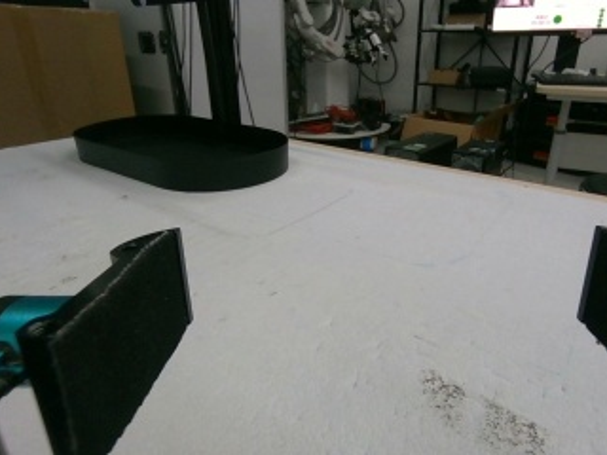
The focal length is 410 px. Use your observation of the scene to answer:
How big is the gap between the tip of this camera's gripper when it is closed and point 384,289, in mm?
133

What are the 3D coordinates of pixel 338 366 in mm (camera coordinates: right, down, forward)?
(16, 62, 184)

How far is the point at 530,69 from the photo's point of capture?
9.049 feet

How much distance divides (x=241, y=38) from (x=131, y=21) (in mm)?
707

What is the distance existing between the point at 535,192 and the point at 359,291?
0.239 meters

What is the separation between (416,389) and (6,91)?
6.556 ft

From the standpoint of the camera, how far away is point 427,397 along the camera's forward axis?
165 mm

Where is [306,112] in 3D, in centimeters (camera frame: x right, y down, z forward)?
(2.9, -87.2, 314.1)

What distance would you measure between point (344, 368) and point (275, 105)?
2.084 meters

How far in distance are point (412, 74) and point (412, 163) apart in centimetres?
304.6

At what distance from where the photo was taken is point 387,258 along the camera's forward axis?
0.270 metres

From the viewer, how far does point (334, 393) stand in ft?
0.560

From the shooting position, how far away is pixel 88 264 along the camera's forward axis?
280 millimetres

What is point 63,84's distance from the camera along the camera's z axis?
1799 mm

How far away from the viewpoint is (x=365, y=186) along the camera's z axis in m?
0.400

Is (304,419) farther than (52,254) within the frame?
No

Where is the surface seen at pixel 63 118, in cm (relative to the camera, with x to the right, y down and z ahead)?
(-101.5, -46.5, 184.0)

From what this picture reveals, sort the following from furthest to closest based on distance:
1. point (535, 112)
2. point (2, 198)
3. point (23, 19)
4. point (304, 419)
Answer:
point (535, 112), point (23, 19), point (2, 198), point (304, 419)

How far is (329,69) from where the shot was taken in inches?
116.35

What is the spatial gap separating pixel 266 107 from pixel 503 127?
5.187 feet

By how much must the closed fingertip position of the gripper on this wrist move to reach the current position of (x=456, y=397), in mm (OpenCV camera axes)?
(44, 63, 53)

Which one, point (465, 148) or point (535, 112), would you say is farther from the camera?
point (535, 112)

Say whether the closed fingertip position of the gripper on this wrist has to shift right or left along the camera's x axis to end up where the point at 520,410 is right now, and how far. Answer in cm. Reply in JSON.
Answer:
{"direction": "right", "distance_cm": 6.7}

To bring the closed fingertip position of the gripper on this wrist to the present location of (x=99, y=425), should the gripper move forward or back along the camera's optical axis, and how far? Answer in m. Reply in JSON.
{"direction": "back", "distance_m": 0.050}

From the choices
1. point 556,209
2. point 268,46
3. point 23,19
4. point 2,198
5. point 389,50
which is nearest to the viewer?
point 556,209

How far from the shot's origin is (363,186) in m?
0.400

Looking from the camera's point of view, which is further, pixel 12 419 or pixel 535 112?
pixel 535 112
